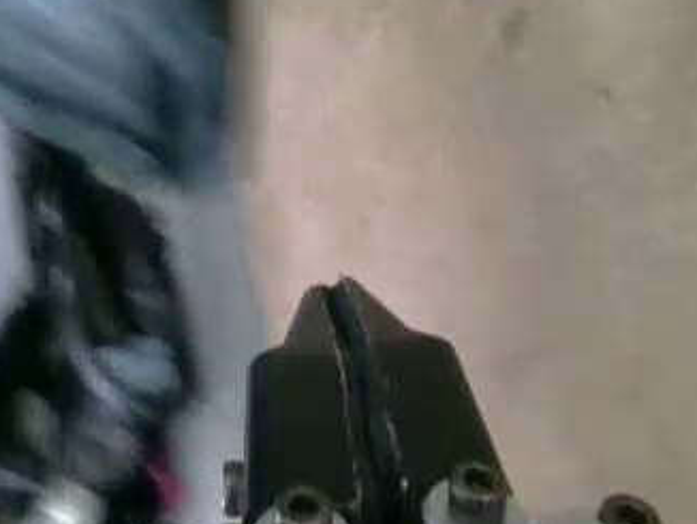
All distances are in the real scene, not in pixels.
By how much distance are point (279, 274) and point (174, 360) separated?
18.4 centimetres

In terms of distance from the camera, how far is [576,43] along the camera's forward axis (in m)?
0.51

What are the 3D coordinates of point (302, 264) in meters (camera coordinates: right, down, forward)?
(-0.051, 0.002, 0.735)

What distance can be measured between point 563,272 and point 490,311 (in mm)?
66

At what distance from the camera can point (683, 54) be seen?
46.1cm

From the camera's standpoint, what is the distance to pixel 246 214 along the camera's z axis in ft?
2.65

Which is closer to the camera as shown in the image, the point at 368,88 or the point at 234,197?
the point at 368,88

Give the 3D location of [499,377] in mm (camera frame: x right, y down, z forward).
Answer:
(116, 69, 563)

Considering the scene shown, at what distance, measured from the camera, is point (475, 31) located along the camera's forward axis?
1.871 ft

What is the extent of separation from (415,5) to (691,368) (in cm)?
30.6

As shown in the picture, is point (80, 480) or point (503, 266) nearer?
point (503, 266)

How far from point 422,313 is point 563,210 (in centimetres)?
14.6

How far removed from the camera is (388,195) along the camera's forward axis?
2.112ft

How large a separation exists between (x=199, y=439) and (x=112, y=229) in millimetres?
249

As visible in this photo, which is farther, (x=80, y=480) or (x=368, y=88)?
(x=80, y=480)

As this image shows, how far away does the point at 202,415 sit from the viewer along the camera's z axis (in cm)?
89.4

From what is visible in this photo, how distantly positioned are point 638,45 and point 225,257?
0.50 m

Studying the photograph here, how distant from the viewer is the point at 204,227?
0.88 metres

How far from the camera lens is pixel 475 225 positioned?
22.66 inches

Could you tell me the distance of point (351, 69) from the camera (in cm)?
67.2

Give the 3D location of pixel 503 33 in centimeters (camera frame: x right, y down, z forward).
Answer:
(11.4, -12.8, 55.1)
